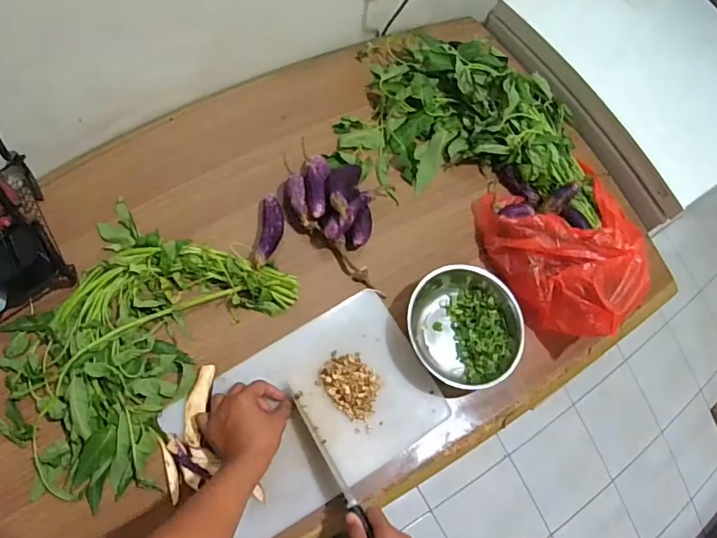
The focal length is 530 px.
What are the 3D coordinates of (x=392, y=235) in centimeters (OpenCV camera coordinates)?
(5.4, -5.3, 83.9)

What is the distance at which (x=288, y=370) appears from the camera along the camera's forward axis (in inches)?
28.70

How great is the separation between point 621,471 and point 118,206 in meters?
1.715

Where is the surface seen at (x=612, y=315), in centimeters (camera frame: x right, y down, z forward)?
(37.9, 5.2, 72.2)

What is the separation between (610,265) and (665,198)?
0.304 metres

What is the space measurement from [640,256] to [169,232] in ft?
2.424

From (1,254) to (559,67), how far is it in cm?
106.4

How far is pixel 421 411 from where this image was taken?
2.467ft

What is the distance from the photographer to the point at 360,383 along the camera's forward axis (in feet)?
2.422

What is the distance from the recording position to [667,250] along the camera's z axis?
196.1 centimetres

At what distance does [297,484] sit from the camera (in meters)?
0.680

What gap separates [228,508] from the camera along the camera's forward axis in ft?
1.664

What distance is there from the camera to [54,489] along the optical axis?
0.600m

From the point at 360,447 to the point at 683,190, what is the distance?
31.47 inches

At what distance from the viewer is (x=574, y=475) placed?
151.7cm

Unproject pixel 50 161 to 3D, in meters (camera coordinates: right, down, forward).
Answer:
(-0.513, -0.209, 0.788)

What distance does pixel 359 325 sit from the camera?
2.545 feet
